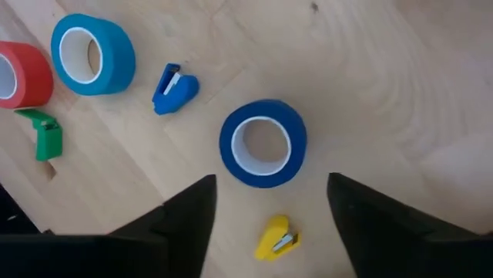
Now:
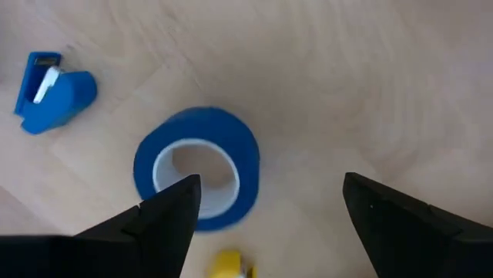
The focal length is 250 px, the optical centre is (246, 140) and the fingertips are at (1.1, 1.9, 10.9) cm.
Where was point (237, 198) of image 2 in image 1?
[289, 163]
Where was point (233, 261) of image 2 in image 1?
[283, 223]
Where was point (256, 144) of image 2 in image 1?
[305, 127]
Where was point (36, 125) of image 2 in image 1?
[162, 109]
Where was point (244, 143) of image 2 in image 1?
[296, 125]
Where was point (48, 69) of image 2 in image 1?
[174, 73]
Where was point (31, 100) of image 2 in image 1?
[162, 93]
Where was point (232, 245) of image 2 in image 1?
[283, 213]
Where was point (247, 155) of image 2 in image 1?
[298, 133]
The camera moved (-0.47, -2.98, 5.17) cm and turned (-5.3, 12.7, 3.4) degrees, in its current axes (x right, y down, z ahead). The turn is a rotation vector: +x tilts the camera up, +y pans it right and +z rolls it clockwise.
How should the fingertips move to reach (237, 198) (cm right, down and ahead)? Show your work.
Match in image 1: (289, 163)
Lens distortion: small
Corrected for the turn = (289, 163) rotated by (5.3, -12.7, -3.4) degrees = (234, 139)
Shift in y = 139 - 198 = -59 px
Pixels from centre = 139 - 140 = -1 px
Depth = (focal length * move down - pixels from centre * move ahead) / shift = (250 * (-2.98) - (-1) * 5.17) / (-59) = (-745 - (-5.17)) / (-59) = -739.83 / (-59) = 12.5 cm
Right of the camera = (x - centre x) * depth / focal length = (237 - 246) * 12.5 / 250 = -0.5 cm
Down from the camera = (y - centre y) * depth / focal length = (198 - 140) * 12.5 / 250 = 2.9 cm
Offset = (right, down, depth) - fingertips = (-0.5, 2.9, 12.5) - (1.1, 1.9, 10.9) = (-1.6, 1.0, 1.6) cm
Between the fingers? maybe
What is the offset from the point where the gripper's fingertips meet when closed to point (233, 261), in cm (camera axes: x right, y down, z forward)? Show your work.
Match in image 1: (283, 223)
Lens distortion: small
Corrected for the turn = (283, 223) rotated by (5.3, -12.7, -3.4) degrees = (231, 197)
Shift in y = 197 - 261 = -64 px
Pixels from centre = 197 - 140 = 57 px
Depth = (focal length * move down - pixels from centre * move ahead) / shift = (250 * (-2.98) - 57 * 5.17) / (-64) = (-745 - 294.69) / (-64) = -1039.69 / (-64) = 16.2 cm
Right of the camera = (x - centre x) * depth / focal length = (233 - 246) * 16.2 / 250 = -0.8 cm
Down from the camera = (y - centre y) * depth / focal length = (261 - 140) * 16.2 / 250 = 7.8 cm
Offset = (right, down, depth) - fingertips = (-0.8, 7.8, 16.2) - (1.1, 1.9, 10.9) = (-1.9, 5.9, 5.3) cm
Between the fingers? no
